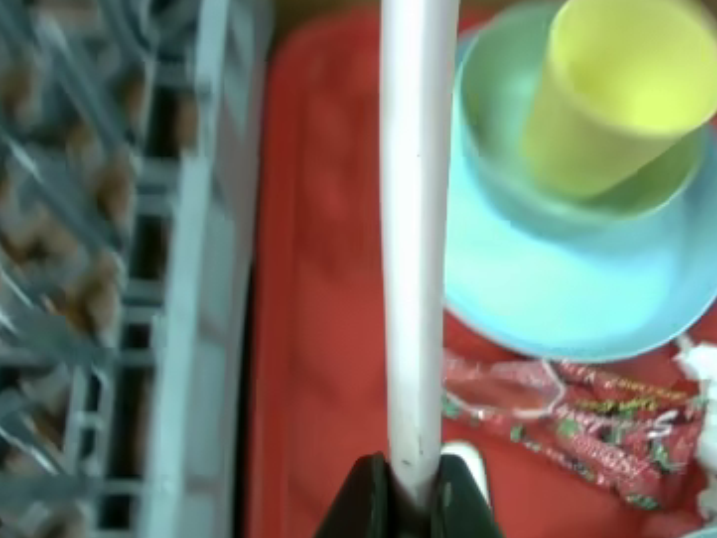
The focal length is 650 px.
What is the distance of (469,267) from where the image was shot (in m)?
0.309

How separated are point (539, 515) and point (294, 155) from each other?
0.676ft

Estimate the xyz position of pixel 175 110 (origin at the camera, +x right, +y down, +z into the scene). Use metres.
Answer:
(-0.089, -0.078, 0.325)

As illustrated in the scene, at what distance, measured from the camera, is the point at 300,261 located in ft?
1.026

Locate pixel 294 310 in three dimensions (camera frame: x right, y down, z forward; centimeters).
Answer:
(-2.9, 1.9, 30.5)

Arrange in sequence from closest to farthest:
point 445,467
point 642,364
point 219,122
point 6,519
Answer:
point 445,467
point 219,122
point 6,519
point 642,364

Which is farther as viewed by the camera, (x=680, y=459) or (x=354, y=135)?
(x=354, y=135)

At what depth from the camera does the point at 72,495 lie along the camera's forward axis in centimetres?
26.1

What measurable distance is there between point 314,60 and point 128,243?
0.438 feet

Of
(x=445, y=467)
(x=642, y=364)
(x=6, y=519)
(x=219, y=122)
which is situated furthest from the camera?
(x=642, y=364)

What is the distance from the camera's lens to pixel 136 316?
0.946 feet

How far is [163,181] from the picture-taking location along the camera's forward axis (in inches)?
11.94

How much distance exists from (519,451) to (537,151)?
5.33 inches

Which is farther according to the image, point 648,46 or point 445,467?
point 648,46

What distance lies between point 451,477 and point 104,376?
0.229 meters

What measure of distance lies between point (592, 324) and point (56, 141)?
0.891ft

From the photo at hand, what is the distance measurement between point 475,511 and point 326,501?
0.723 ft

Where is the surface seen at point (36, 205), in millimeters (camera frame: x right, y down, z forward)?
(-146, -29, 307)

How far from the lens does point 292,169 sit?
12.83 inches

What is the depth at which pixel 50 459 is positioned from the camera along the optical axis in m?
0.268

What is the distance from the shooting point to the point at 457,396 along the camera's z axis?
287 mm

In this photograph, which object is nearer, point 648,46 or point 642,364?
point 648,46

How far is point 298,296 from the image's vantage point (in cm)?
30.7
